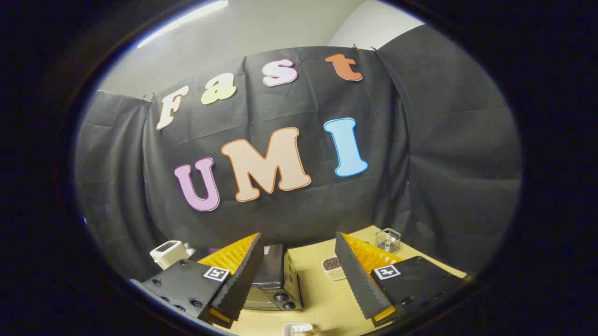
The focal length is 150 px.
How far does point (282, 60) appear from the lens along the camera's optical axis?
2.301ft

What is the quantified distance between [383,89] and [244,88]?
2.779 ft

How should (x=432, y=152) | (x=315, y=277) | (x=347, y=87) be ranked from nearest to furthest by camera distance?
(x=315, y=277) < (x=432, y=152) < (x=347, y=87)

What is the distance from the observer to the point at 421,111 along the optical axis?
0.606 meters

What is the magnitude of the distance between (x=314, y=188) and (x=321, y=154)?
19.0 centimetres

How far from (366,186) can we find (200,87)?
121.6 centimetres

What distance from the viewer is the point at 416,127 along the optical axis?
677 mm

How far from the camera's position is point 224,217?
0.690 meters

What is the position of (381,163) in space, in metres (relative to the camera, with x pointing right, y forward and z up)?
(0.424, 0.742, 0.065)

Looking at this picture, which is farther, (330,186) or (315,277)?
(330,186)

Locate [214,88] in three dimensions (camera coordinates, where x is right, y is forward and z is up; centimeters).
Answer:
(-53.2, 67.1, 59.6)

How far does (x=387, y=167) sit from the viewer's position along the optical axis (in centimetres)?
75.8

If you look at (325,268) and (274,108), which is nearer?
(325,268)

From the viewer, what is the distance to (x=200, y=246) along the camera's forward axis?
2.211ft

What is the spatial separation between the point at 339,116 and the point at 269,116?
35.7cm

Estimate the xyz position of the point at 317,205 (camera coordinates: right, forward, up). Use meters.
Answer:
(0.071, 0.722, -0.171)

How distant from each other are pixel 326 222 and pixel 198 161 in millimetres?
754

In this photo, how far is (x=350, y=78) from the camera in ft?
2.403

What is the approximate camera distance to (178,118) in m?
0.649

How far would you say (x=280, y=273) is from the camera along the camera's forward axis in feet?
0.930

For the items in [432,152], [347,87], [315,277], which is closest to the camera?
[315,277]

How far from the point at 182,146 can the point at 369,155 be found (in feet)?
3.406

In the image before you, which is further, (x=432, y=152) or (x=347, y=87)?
(x=347, y=87)
